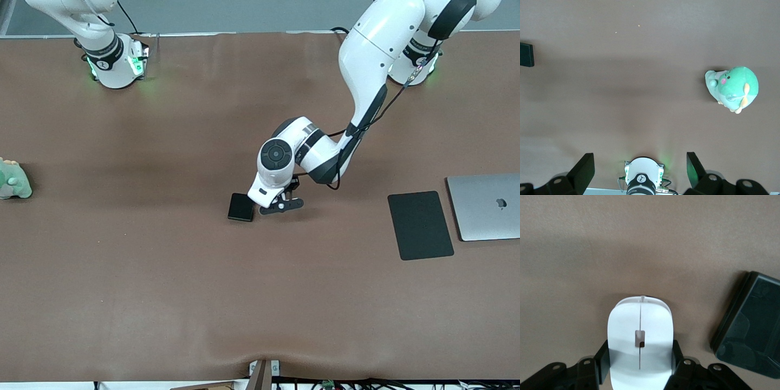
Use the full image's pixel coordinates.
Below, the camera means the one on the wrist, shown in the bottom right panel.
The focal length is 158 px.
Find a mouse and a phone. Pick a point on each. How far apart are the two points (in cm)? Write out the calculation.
Mouse: pixel (639, 345), depth ~ 13.5 cm
Phone: pixel (749, 324), depth ~ 13.4 cm
Gap across the image ~ 9.6 cm
Depth gap = 13.5 - 13.4 = 0.1 cm
Straight-line distance = sqrt(gap across the image**2 + depth gap**2) = sqrt(9.6**2 + 0.1**2) = 9.6 cm
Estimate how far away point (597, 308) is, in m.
0.149
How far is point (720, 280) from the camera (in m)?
0.137
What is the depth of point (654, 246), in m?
0.132
